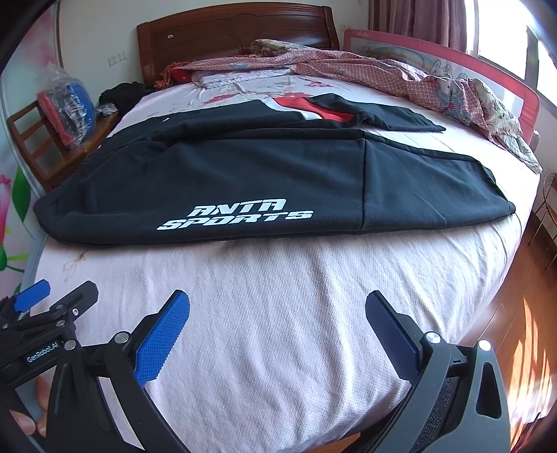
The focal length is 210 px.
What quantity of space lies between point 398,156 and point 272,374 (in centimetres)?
29.9

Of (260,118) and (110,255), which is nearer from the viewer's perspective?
(110,255)

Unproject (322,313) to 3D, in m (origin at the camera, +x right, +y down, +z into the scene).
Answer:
(0.032, 0.057, 0.145)

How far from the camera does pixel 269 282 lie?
16.2cm

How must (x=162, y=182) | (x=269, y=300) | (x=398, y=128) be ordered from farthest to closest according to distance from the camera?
(x=398, y=128), (x=162, y=182), (x=269, y=300)

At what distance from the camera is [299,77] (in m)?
0.760

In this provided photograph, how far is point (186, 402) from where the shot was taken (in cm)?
10.2

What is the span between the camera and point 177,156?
27.3 centimetres

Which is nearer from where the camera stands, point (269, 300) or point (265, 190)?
point (269, 300)

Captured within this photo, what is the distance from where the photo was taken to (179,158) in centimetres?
27.0

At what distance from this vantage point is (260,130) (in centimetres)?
30.3

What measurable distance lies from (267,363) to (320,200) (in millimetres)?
151

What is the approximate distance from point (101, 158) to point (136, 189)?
13.8 centimetres

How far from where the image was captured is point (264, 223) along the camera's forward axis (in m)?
0.177

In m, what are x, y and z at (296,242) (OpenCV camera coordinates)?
(0.016, 0.007, 0.185)

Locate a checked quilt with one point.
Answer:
(435, 84)

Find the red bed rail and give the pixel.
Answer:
[487,70]

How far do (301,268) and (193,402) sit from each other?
0.132 meters

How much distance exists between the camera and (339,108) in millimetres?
363
